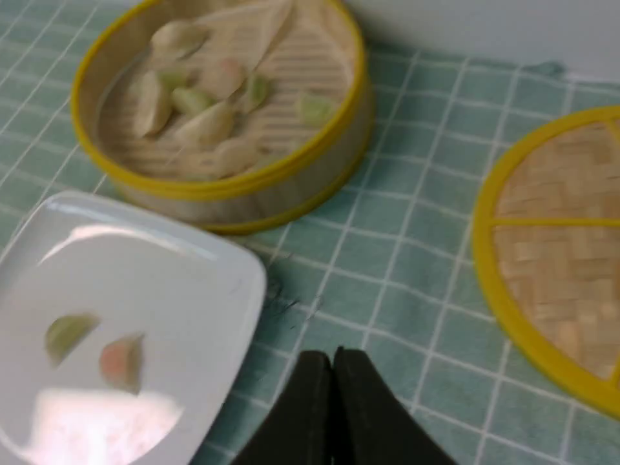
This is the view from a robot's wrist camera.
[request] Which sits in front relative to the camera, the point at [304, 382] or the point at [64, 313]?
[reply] the point at [304, 382]
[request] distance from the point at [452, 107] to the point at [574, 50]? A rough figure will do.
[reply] roughly 11cm
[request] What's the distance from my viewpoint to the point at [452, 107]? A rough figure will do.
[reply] roughly 54cm
